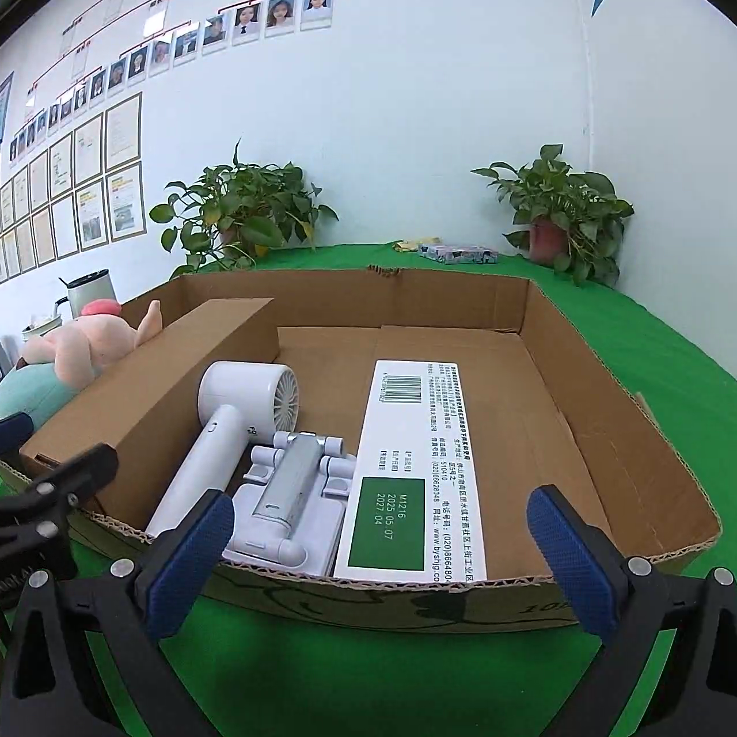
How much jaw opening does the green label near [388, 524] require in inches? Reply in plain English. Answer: In reality, the green label near [388, 524] is 1.1 inches wide.
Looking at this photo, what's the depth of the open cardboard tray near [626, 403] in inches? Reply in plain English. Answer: The z-distance from the camera to the open cardboard tray near [626, 403] is 7.0 inches.
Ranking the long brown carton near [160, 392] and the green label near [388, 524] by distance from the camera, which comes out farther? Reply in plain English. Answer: Seen from the camera, of the long brown carton near [160, 392] and the green label near [388, 524] the further one is the long brown carton.
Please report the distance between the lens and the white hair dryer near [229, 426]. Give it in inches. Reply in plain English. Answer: In camera coordinates, the white hair dryer near [229, 426] has a depth of 7.7 inches.
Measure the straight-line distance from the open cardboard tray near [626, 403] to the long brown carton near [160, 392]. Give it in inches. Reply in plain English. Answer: In the real scene, the open cardboard tray near [626, 403] and the long brown carton near [160, 392] are separated by 11.0 inches, point to point.
